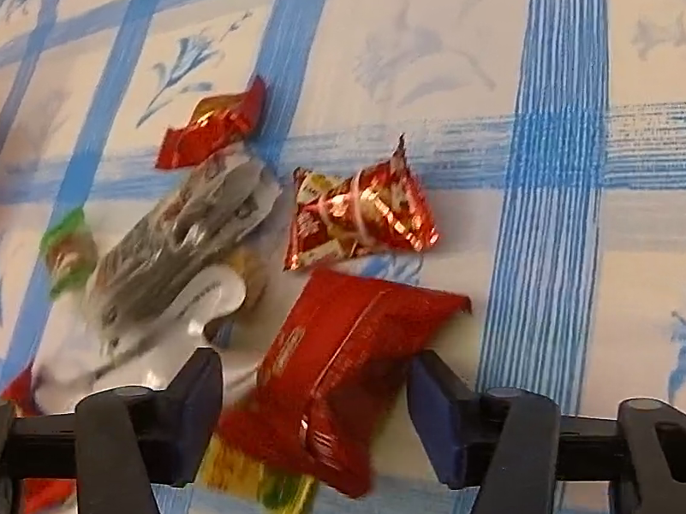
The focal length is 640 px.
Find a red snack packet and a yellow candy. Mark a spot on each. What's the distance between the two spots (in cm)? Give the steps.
Red snack packet: pixel (348, 372), depth ≈ 15.9 cm
Yellow candy: pixel (263, 483), depth ≈ 17.6 cm
Difference in the image plane ≈ 4.5 cm
Depth difference = 17.6 − 15.9 = 1.7 cm
Total distance = √(difference in the image plane² + depth difference²) = √(4.5² + 1.7²) = 4.8 cm
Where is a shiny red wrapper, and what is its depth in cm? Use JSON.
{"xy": [357, 218], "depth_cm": 19.2}
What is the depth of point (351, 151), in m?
0.220
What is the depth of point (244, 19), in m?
0.286
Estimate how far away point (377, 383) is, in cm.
16.5
